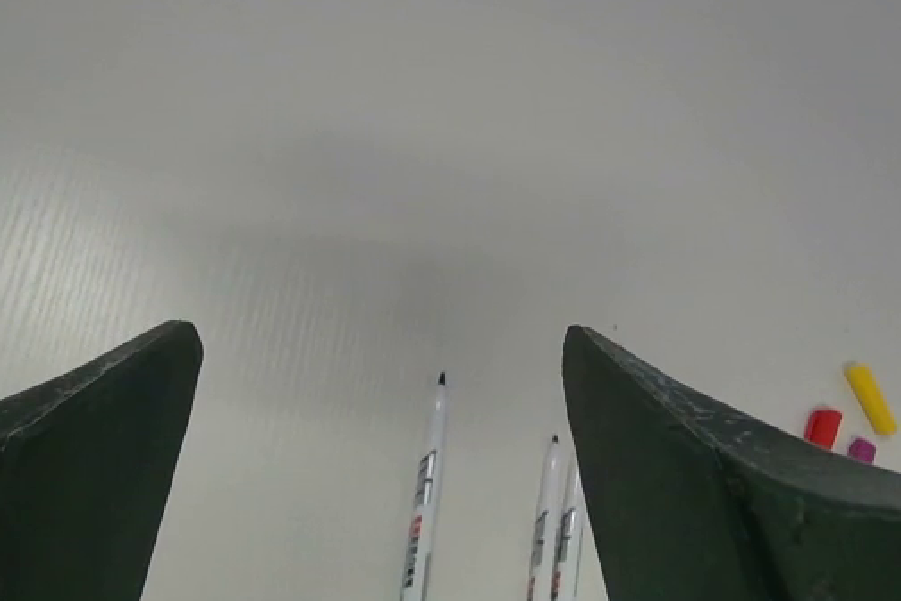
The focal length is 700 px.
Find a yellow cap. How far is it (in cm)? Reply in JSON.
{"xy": [862, 381], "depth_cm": 40.7}
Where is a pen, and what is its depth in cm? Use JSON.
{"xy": [417, 566], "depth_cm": 30.5}
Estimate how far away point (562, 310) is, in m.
0.374
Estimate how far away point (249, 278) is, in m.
0.333
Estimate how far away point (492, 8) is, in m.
0.435
